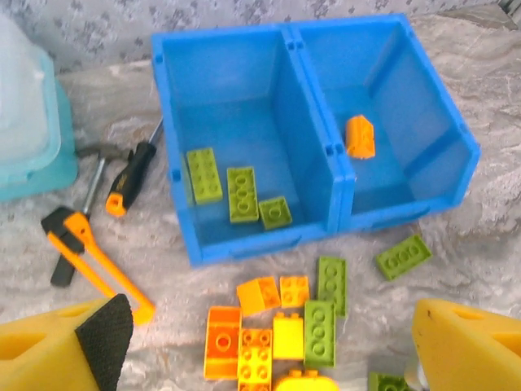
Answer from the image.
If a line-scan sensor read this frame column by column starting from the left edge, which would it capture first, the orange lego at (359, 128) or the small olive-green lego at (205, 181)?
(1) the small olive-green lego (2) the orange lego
1
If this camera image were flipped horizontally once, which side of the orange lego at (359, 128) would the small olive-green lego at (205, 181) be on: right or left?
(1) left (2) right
2
